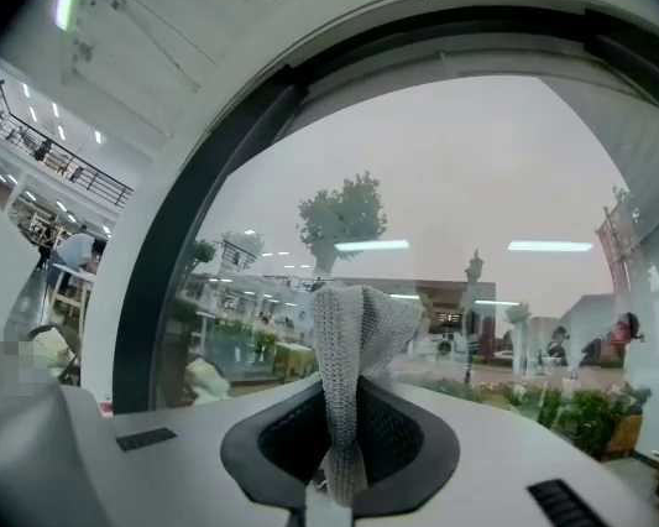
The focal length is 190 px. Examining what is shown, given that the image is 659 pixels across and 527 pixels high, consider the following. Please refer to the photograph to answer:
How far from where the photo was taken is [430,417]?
0.211ft

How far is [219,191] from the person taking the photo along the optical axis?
639mm

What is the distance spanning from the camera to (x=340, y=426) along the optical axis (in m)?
0.085

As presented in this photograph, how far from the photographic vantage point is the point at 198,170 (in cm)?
57.4

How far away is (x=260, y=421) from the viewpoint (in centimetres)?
7.2

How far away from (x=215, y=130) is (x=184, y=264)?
51.7 cm

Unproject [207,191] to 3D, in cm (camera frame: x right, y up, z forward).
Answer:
(-44.1, 26.3, 60.6)

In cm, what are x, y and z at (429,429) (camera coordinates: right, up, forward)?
(4.5, -7.7, 6.0)

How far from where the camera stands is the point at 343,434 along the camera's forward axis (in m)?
0.085

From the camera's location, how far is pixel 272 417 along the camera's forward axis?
0.074 meters

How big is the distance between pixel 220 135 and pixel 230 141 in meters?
0.047

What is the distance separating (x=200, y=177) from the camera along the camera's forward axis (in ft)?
1.915
